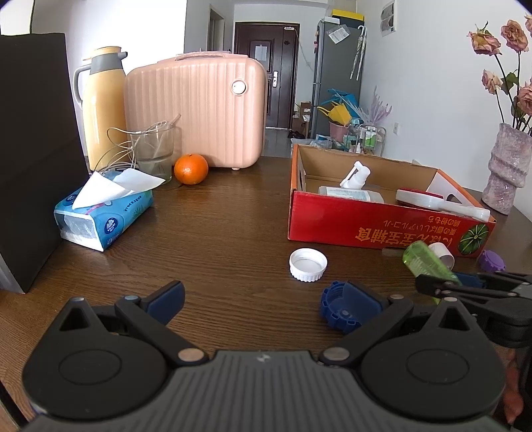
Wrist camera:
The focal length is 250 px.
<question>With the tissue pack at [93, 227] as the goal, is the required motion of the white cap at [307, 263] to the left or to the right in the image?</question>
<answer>left</answer>
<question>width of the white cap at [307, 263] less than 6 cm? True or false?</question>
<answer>True.</answer>
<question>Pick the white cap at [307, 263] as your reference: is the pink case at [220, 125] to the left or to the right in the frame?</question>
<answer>left</answer>
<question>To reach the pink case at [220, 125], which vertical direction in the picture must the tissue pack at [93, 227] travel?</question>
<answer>up</answer>
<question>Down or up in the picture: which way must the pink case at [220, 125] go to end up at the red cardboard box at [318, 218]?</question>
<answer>down</answer>
